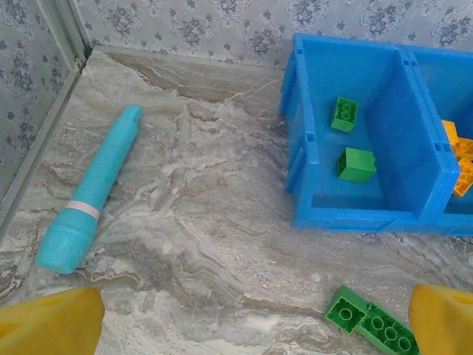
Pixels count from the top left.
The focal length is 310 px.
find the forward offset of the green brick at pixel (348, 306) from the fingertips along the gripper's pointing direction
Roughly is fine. Approximately 17 cm.
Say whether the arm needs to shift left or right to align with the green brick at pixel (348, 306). right
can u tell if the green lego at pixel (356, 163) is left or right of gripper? The green lego at pixel (356, 163)? right.
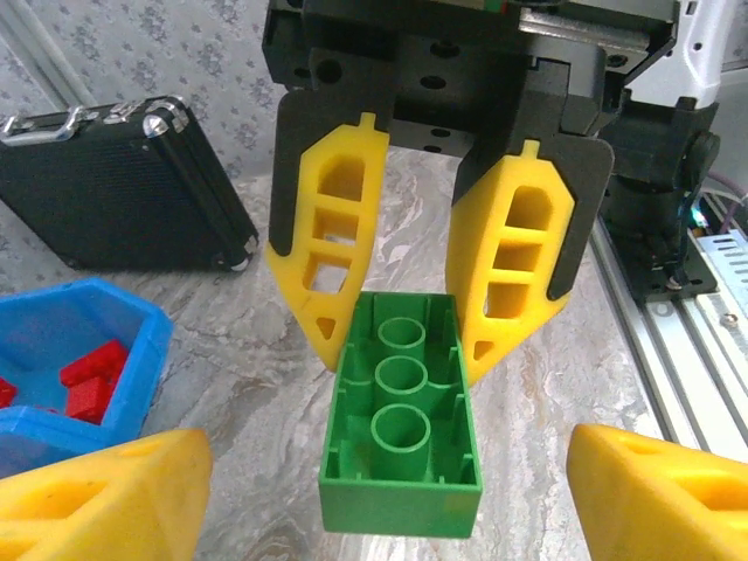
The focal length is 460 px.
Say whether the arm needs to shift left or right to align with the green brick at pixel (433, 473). right
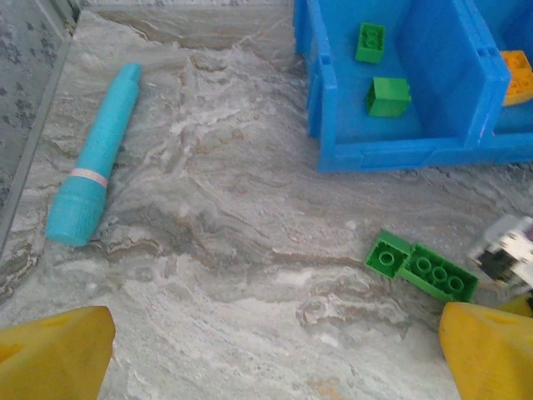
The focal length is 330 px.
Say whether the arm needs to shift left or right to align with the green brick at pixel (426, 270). right
